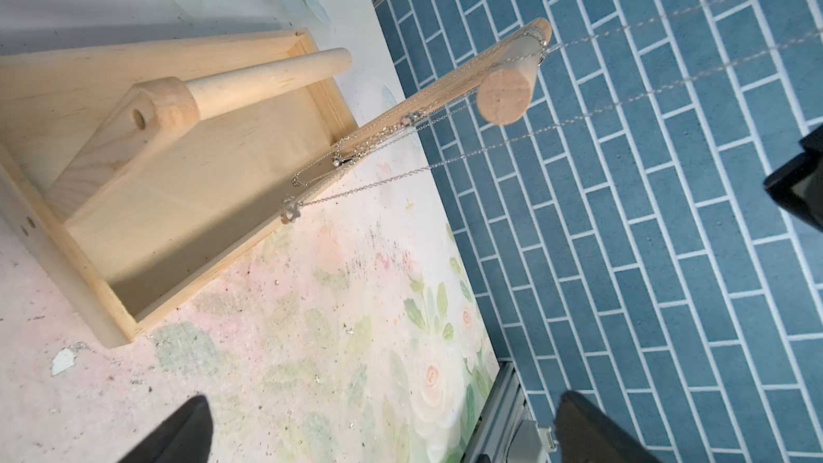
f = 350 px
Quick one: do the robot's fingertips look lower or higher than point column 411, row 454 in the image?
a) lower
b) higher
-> b
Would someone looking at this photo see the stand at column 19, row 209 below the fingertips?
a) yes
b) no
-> b
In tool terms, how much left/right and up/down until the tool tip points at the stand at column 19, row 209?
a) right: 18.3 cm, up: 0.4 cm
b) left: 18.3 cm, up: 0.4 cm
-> b
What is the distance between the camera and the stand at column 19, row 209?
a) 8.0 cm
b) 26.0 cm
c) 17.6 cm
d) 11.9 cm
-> c
